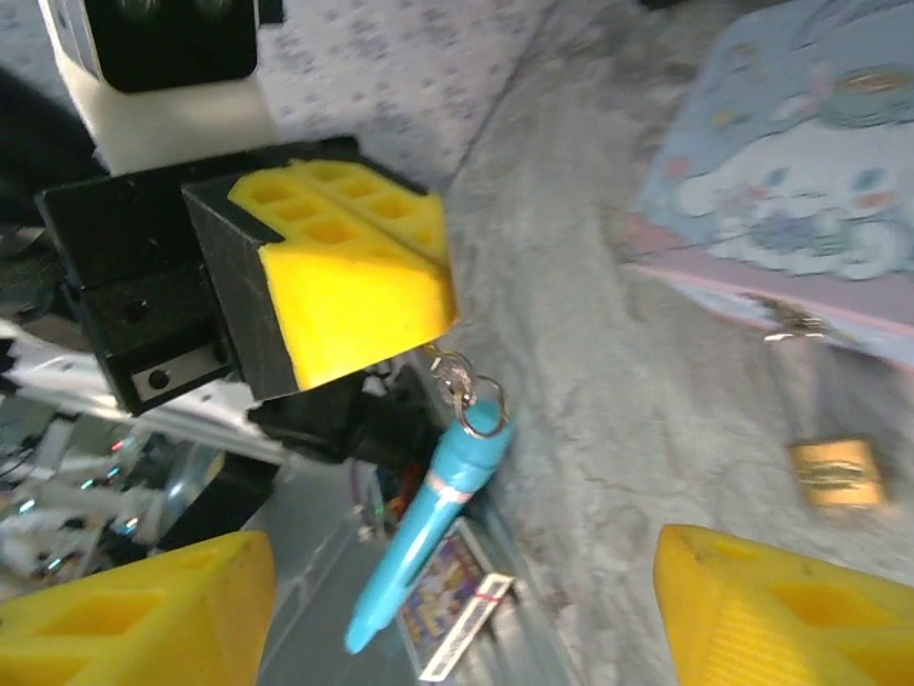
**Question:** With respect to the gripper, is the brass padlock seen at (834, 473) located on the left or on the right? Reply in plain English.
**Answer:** For alignment with the brass padlock seen at (834, 473), the direction of travel is right.

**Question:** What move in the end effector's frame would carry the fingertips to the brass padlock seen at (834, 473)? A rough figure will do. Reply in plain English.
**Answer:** In the end effector's own frame, reaching the brass padlock seen at (834, 473) takes a move of 14 centimeters to the right, 6 centimeters down and 10 centimeters forward.

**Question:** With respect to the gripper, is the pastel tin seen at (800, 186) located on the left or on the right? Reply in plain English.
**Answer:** For alignment with the pastel tin seen at (800, 186), the direction of travel is right.

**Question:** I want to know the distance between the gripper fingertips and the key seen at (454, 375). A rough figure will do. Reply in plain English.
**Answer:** The key seen at (454, 375) is located 5 centimeters from the end effector's fingertips.

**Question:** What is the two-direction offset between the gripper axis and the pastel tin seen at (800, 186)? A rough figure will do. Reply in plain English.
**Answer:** The alignment correction needed for the pastel tin seen at (800, 186) in the end effector's frame is 13 centimeters to the right and 4 centimeters up.

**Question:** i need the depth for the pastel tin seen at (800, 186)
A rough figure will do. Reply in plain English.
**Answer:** Along the camera's viewing axis, the pastel tin seen at (800, 186) is 20 centimeters out.

